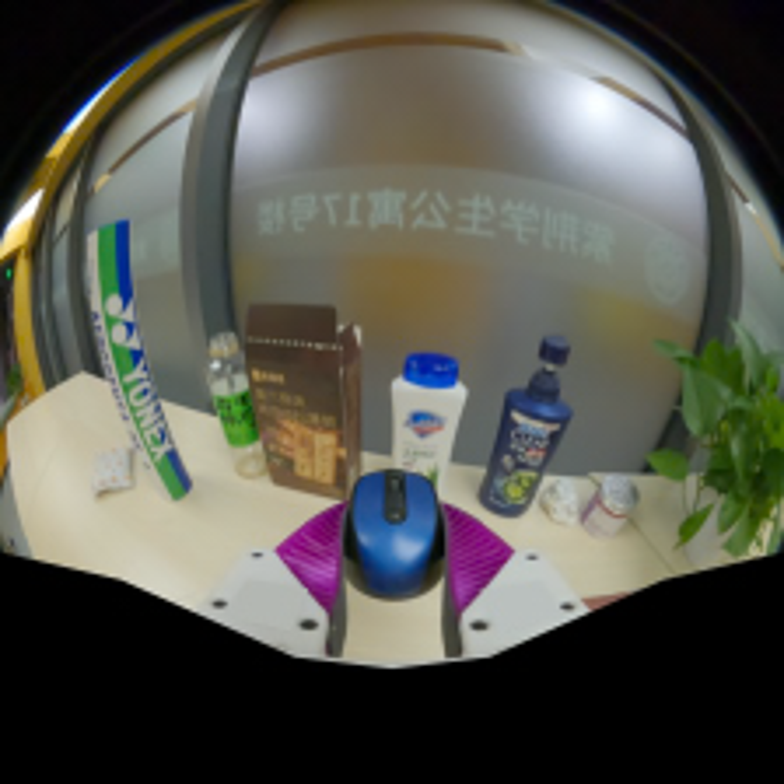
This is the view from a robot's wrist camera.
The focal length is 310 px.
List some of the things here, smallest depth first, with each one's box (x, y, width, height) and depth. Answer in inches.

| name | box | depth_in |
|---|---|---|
| dark blue pump bottle | [480, 336, 94, 182] | 11.7 |
| small white can | [581, 476, 59, 63] | 11.9 |
| brown cardboard box | [245, 304, 115, 196] | 11.9 |
| white bottle with blue cap | [392, 354, 77, 132] | 12.0 |
| clear plastic bottle | [206, 332, 60, 148] | 13.3 |
| small white packet | [539, 480, 39, 45] | 14.1 |

